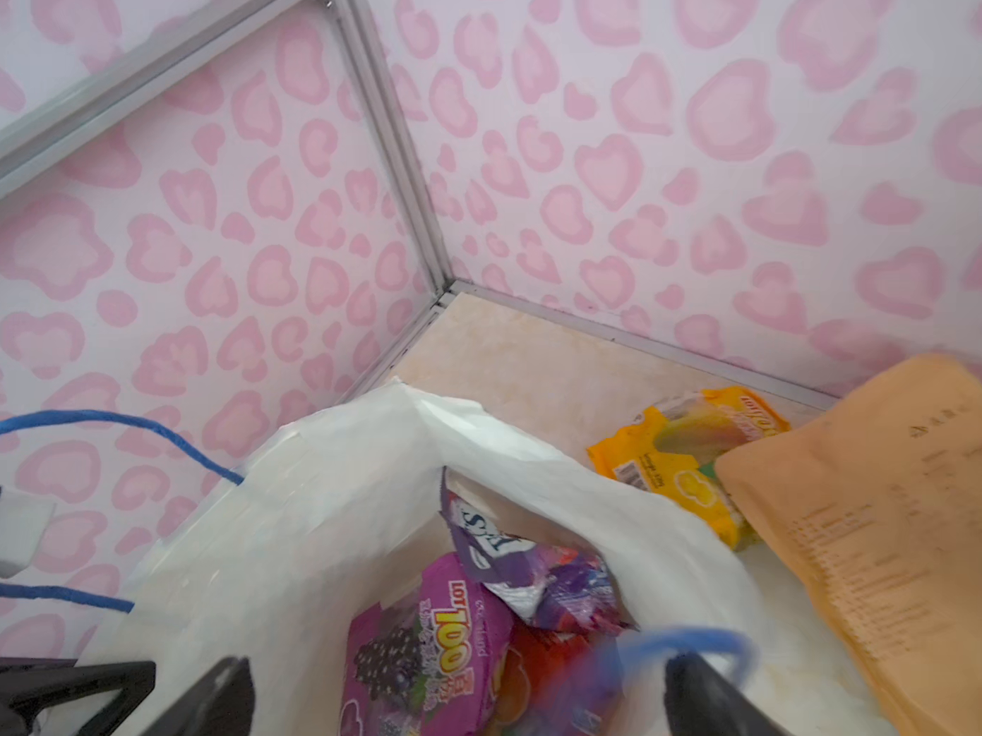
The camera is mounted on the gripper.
Which is nearer to bumping into the bottom border of the picture: the yellow packet at (676, 456) or the tan pouch at (955, 573)? the tan pouch
Which direction, left or right as seen in the image, should the yellow packet at (676, 456) be nudged to get it closer to the tan pouch at (955, 573)? right
A sideways reach starts at the tan pouch at (955, 573) and ends at the yellow packet at (676, 456). Which image direction is that, right or left? left
